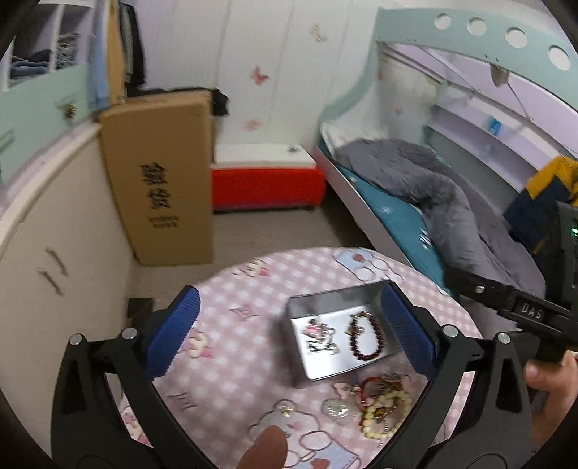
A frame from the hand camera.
range to the spot at (x=375, y=88): 1.43 m
the spot at (x=335, y=311) depth estimate: 0.29 m
depth of the spot at (x=450, y=89): 1.42 m
